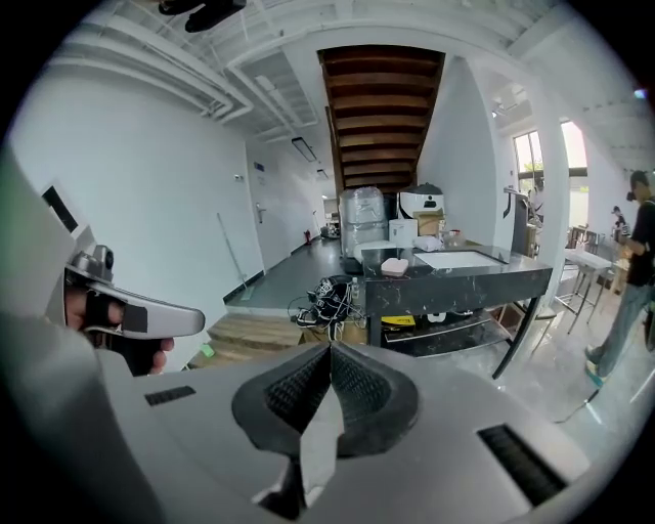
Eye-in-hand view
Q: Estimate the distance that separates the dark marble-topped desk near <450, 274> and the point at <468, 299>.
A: ~0.13 metres
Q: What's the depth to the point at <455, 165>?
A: 1.28 metres, roughly.
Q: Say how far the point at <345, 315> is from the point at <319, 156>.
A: That's roughly 4.31 metres.
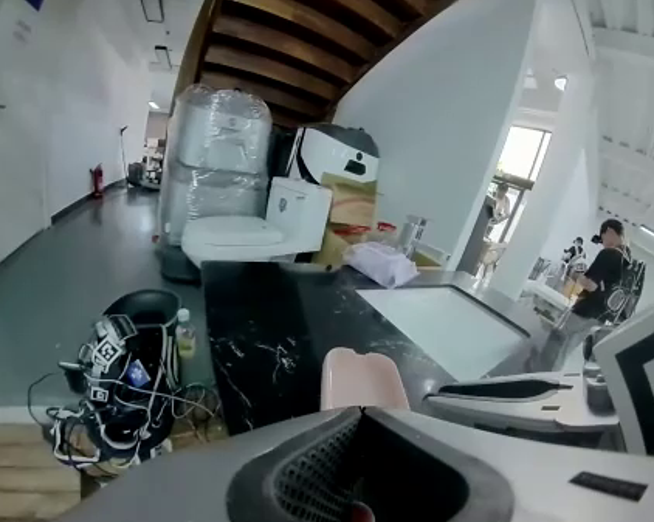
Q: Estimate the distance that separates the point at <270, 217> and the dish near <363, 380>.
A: ~1.19 metres
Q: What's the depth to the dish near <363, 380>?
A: 0.23 metres, roughly.
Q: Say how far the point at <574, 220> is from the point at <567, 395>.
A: That's roughly 5.07 metres.
